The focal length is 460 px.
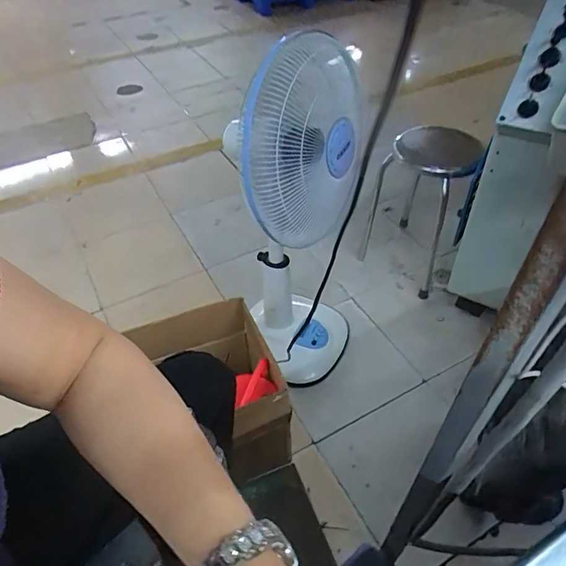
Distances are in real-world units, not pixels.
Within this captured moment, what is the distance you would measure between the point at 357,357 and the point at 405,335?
24.6cm

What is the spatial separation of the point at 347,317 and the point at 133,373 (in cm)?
134.1

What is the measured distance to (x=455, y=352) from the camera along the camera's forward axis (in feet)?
4.86

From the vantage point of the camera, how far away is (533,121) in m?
1.06

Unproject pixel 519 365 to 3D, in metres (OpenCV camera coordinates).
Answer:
(0.202, 0.071, 0.393)

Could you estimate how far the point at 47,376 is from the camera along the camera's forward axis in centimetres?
28.7

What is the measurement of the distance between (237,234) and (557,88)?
104.7cm

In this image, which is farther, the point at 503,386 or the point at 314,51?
the point at 314,51

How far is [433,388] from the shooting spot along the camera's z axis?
1398 mm

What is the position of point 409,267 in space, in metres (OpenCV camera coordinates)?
(0.468, -0.056, 1.699)

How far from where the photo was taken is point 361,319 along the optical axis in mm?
1604

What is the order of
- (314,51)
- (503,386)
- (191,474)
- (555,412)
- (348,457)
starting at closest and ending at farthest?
1. (191,474)
2. (503,386)
3. (555,412)
4. (314,51)
5. (348,457)

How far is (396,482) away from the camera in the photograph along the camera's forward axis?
1.22 m

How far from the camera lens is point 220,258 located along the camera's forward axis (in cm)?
176.4

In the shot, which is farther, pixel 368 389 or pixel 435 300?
pixel 435 300

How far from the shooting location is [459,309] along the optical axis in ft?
5.14

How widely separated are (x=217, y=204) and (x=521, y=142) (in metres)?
1.09

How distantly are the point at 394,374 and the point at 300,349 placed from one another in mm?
296

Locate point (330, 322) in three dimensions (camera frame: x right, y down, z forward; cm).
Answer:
(16.4, 13.6, 159.0)

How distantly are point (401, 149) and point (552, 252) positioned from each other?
1349 millimetres

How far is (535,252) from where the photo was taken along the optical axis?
31.0cm

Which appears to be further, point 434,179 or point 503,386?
point 434,179

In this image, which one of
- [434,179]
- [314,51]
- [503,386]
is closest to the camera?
[503,386]
